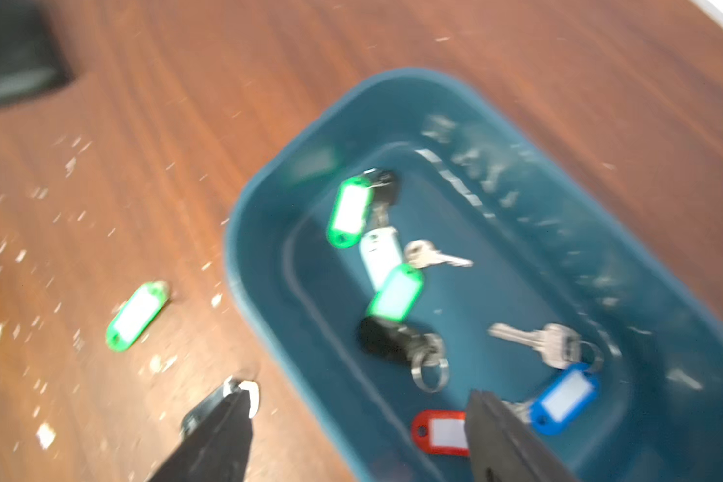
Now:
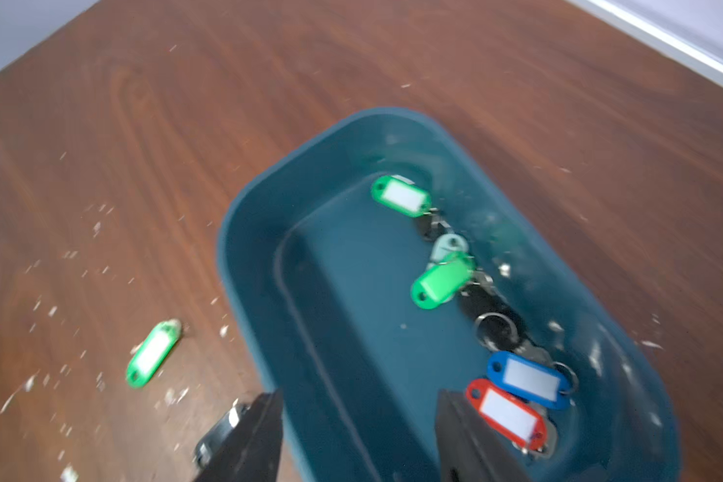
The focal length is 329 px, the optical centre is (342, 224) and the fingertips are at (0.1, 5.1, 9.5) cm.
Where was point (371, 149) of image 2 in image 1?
[399, 113]
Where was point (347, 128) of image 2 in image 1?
[375, 89]
